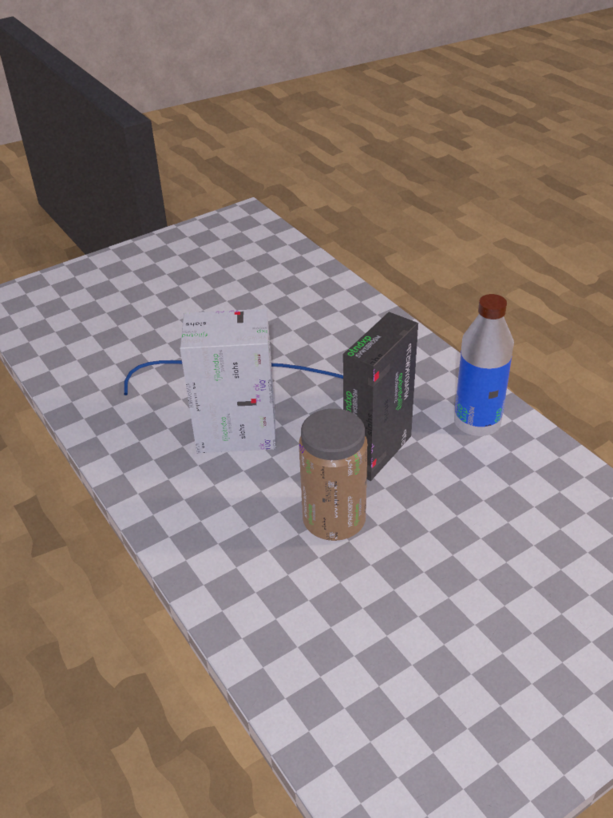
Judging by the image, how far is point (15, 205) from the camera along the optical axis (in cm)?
283.8

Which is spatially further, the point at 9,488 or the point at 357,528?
the point at 9,488

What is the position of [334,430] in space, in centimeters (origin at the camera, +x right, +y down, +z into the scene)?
(2.8, 2.2, 87.9)

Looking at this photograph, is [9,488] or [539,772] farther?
[9,488]

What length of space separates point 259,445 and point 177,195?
197.9 cm

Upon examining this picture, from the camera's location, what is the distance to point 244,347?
95.4 centimetres

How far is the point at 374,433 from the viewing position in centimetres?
96.9

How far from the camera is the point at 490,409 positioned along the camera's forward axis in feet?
3.40

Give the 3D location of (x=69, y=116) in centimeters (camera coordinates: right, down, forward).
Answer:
(-58.8, -72.6, 219.8)

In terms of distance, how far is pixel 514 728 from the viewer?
0.79 metres

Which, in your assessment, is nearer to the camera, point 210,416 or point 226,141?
point 210,416

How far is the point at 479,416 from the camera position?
3.424ft

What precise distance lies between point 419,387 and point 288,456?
0.674ft

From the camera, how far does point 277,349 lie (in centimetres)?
120.3

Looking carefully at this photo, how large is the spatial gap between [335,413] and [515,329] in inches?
57.93

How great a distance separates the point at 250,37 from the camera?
3.36 m

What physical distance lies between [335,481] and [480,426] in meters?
0.25
